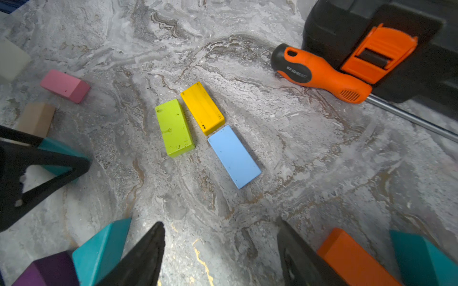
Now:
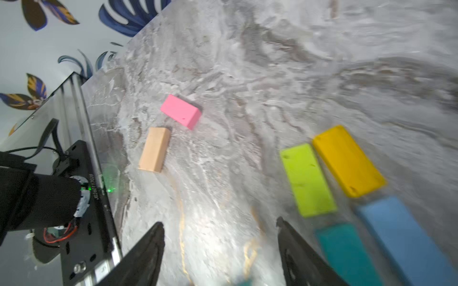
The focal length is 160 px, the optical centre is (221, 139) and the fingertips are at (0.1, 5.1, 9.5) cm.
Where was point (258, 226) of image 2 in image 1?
[139, 174]
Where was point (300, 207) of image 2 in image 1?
[166, 148]
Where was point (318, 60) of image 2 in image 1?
[192, 37]
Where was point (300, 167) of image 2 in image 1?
[169, 117]
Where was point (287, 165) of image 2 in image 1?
[159, 117]
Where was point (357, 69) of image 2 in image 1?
[217, 43]
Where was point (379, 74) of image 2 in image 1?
[230, 46]
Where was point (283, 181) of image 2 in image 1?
[160, 133]
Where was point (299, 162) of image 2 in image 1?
[168, 113]
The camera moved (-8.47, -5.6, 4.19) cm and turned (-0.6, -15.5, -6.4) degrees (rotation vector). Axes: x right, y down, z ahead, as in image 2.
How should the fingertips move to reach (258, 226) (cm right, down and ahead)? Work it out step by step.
Match in image 1: (139, 174)
Lens distortion: small
Without the rotation = (139, 174) rotated by (0.6, 15.5, 6.4) degrees = (185, 163)
Parallax in x = 185 − 258 = -73 px
Pixels from centre = 185 − 221 = -36 px
Depth = (focal length × move right − pixels from centre × move ahead) / parallax = (160 × (-8.47) − (-36) × 4.19) / (-73) = (-1355.2 − (-150.84)) / (-73) = -1204.36 / (-73) = 16.5 cm
Right of the camera ≈ 3.8 cm
Down from the camera ≈ 8.3 cm
From the fingertips = (right, down, depth) − fingertips = (3.8, 8.3, 16.5) − (0.1, 5.1, 9.5) = (3.7, 3.2, 7.0) cm
Is that point where the fingertips would close? no
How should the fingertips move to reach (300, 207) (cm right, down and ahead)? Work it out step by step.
Match in image 1: (166, 148)
Lens distortion: small
Without the rotation = (166, 148) rotated by (0.6, 15.5, 6.4) degrees = (211, 142)
Parallax in x = 211 − 300 = -89 px
Pixels from centre = 211 − 221 = -10 px
Depth = (focal length × move right − pixels from centre × move ahead) / parallax = (160 × (-8.47) − (-10) × 4.19) / (-89) = (-1355.2 − (-41.9)) / (-89) = -1313.3 / (-89) = 14.8 cm
Right of the camera ≈ 7.3 cm
Down from the camera ≈ 5.8 cm
From the fingertips = (right, down, depth) − fingertips = (7.3, 5.8, 14.8) − (0.1, 5.1, 9.5) = (7.2, 0.7, 5.3) cm
Is that point where the fingertips would close? no
